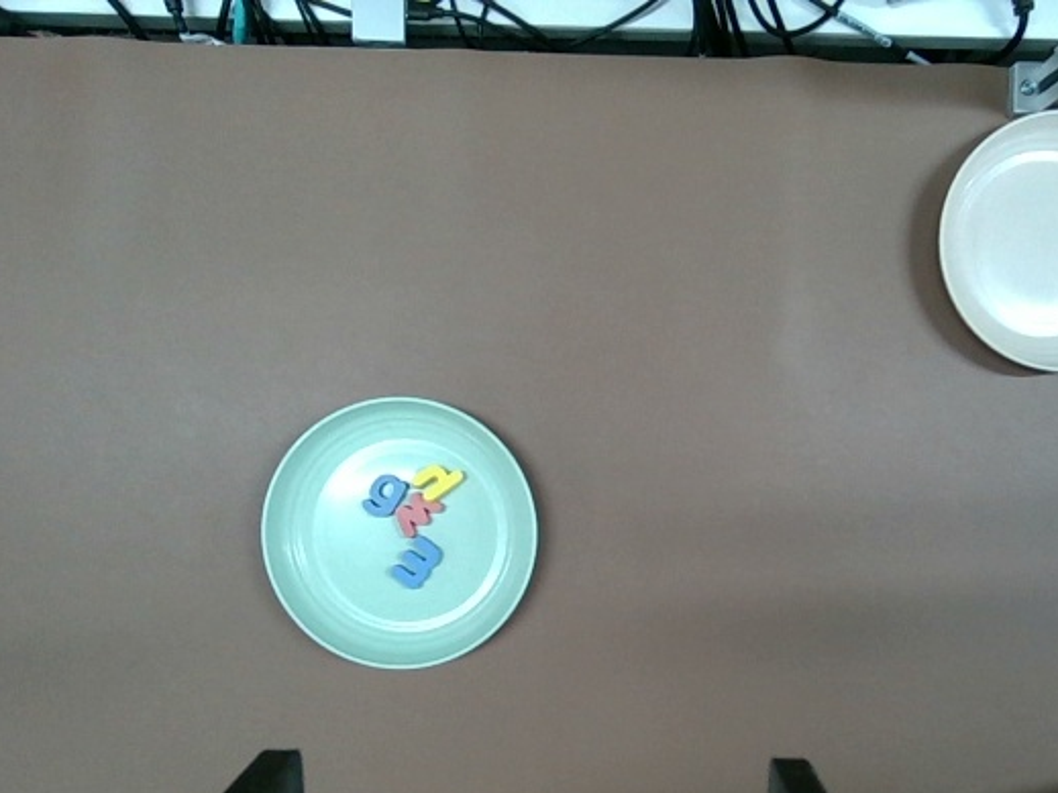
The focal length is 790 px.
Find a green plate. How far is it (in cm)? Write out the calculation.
Location: (398, 504)
Edge pixels: (261, 533), (537, 533)
Apparent span = 537 - 261 = 276 px
Physical span: about 20.0 cm
Distance from the camera = focal length * physical span / apparent span = 790 * 20.0 / 276 = 57.2 cm
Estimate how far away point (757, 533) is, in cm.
62.2
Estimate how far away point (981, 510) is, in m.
0.63
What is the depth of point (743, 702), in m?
0.63
